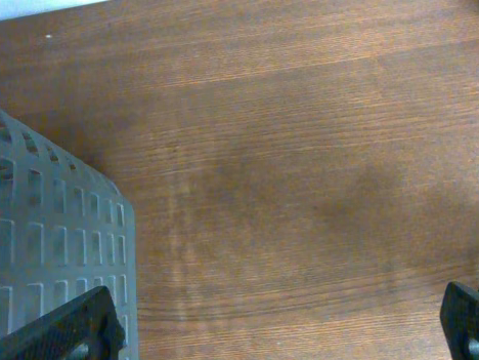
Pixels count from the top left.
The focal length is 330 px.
**What's the remaining forward stroke to the grey perforated basket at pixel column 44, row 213? Reply in plain English.**
0.116 metres forward.

**What's the lateral misalignment of the grey perforated basket relative to the jaws? Reply in plain English.**
0.155 metres to the left or so.

